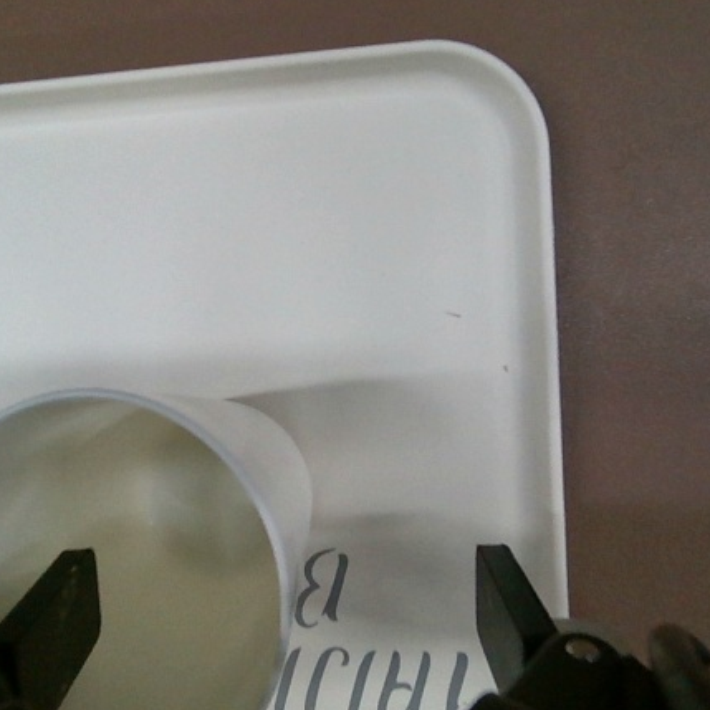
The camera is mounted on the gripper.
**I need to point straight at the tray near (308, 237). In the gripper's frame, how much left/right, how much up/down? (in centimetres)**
0.5 cm to the right / 8.2 cm up.

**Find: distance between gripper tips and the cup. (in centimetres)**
4.7 cm.

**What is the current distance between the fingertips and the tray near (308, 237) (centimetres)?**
9.2 cm.

